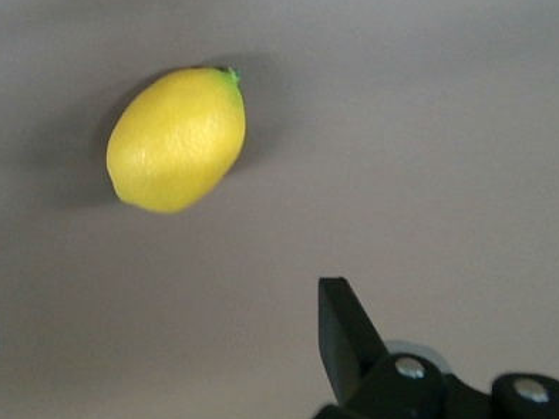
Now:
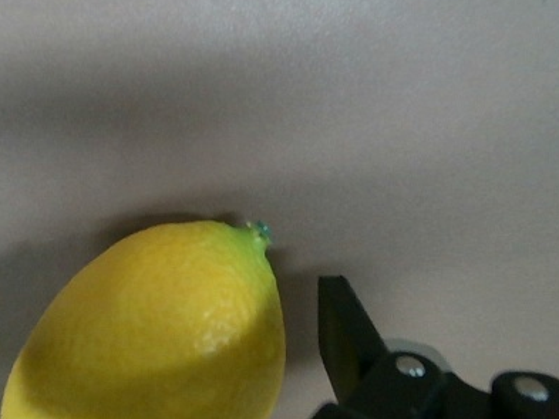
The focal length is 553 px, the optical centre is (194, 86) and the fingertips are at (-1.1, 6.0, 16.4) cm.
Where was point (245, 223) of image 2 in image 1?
[228, 68]
